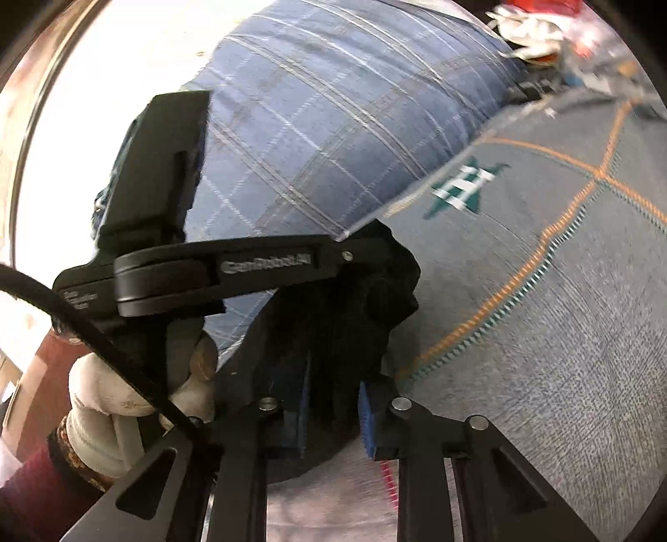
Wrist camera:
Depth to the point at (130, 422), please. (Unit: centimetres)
It's roughly 8.7 cm from the lens.
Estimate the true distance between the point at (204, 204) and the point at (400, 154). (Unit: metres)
~0.338 m
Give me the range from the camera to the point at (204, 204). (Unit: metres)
It's 0.397 m away.
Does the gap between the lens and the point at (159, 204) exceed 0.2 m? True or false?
false
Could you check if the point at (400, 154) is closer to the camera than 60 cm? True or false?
true
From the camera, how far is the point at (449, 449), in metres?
The camera is 0.061 m from the point at (449, 449).
